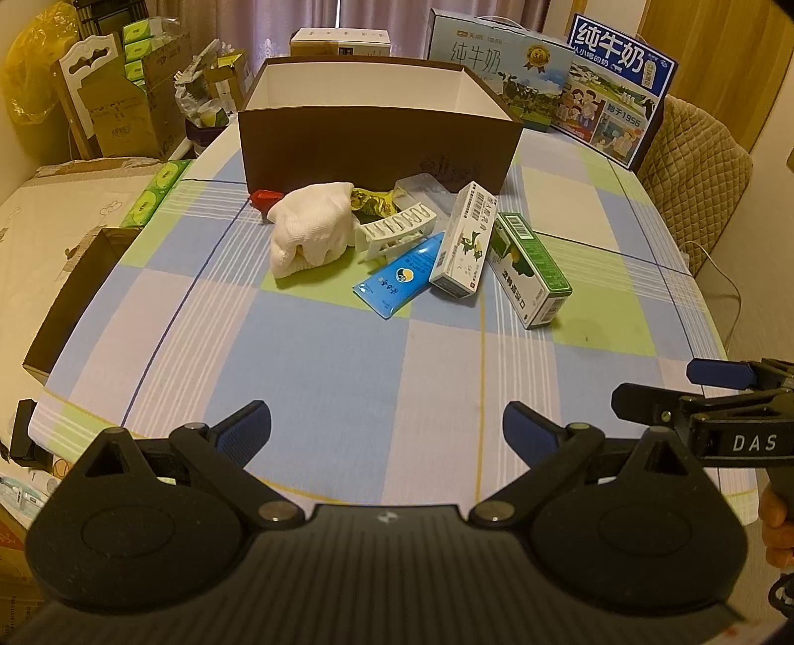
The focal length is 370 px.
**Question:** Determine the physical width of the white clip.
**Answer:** 1.5 in

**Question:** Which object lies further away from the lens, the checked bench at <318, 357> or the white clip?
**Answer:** the white clip

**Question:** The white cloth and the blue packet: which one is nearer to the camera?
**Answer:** the white cloth

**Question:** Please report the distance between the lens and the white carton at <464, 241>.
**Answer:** 13.7 in

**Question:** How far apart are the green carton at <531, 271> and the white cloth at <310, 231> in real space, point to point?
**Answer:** 8.0 in

